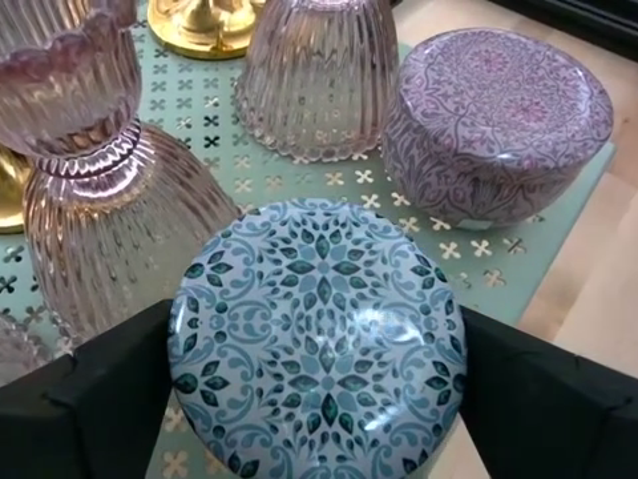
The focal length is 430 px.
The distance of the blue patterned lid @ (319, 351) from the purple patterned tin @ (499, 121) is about 8.2 centimeters.
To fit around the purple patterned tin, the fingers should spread 5.4 centimeters.
